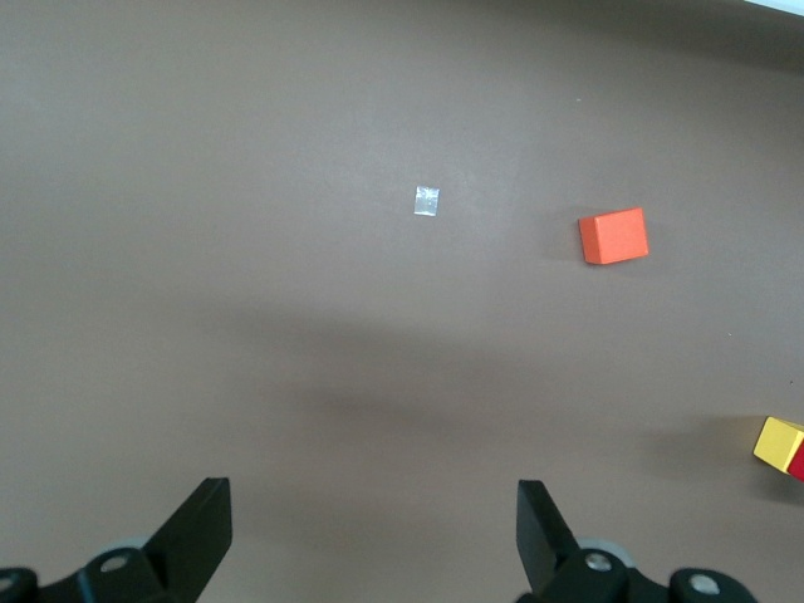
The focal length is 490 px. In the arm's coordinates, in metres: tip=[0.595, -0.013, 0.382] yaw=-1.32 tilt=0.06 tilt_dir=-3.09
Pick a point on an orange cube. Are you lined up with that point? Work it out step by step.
Orange cube: at (616, 238)
Going straight down, the gripper lands at: (401, 309)
Error right in the image ≈ 0.221 m
Error up in the image ≈ 0.076 m
Image right, in the arm's axes = (cos(yaw), sin(yaw)) = (cos(-1.32), sin(-1.32)) = (0.248, -0.969)
Image up, in the arm's axes = (-sin(yaw), cos(yaw)) = (0.969, 0.248)
Move = error right * image right + error up * image up = 0.221 * (0.248, -0.969) + 0.076 * (0.969, 0.248) = (0.128, -0.195) m
Goal = tip + move = (0.595, -0.013) + (0.128, -0.195) = (0.723, -0.208) m
Length of the move = sqrt(0.128^2 + (-0.195)^2) = 0.233 m
Lined up (within 0.02 m)? 0.233 >= 0.02, so no
